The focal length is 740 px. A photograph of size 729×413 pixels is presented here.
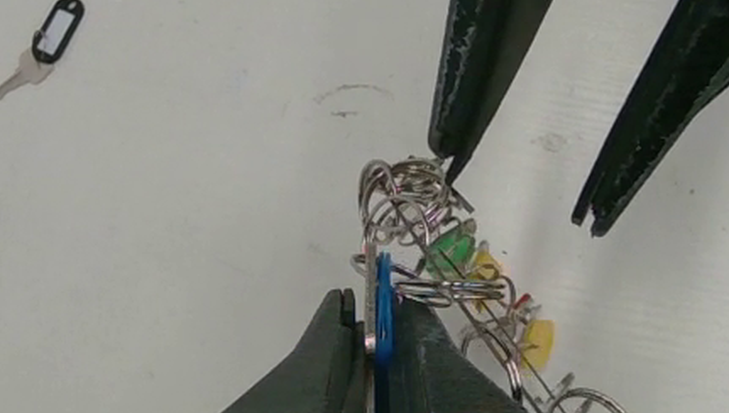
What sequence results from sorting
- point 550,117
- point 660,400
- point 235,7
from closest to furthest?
point 660,400 → point 550,117 → point 235,7

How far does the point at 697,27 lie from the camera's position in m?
0.100

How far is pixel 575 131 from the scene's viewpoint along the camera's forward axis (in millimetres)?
384

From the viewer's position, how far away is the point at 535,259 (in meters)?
0.377

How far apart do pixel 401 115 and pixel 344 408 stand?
13.25 inches

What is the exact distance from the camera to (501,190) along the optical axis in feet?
1.276

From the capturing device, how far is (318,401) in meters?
0.086

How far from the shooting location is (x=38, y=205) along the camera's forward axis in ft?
1.543

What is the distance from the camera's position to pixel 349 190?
0.414 m

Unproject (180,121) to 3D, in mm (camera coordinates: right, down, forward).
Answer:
(-112, -52, 453)

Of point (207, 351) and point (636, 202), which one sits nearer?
point (636, 202)

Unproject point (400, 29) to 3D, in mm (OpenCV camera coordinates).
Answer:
(21, -102, 424)

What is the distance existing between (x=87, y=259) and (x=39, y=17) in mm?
171

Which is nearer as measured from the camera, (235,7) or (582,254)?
(582,254)

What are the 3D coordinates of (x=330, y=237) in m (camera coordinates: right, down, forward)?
(-0.018, 0.018, 0.411)

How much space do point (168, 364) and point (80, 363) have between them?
0.059 m

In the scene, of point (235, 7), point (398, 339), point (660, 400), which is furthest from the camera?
point (235, 7)

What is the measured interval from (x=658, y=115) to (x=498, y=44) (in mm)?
28

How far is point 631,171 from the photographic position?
0.115 meters

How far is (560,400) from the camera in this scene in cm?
35.8

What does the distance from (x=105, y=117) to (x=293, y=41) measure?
130 mm

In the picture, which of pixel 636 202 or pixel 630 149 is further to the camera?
pixel 636 202

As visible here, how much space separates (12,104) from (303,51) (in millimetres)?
204
